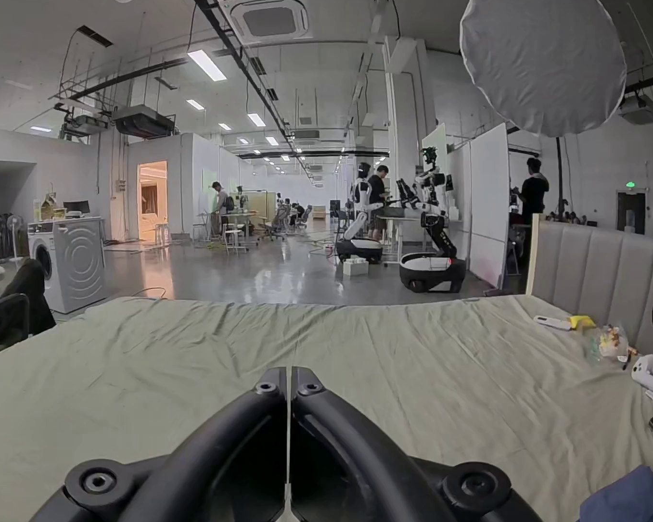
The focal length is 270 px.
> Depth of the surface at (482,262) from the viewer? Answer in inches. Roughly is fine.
119 in
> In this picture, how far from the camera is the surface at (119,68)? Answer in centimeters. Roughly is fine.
383 cm
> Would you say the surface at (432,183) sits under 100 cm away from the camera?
nope
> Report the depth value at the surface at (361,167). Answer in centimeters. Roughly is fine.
408 cm
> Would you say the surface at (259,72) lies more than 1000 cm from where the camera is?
nope
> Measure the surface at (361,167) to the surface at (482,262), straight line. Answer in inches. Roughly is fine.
89 in
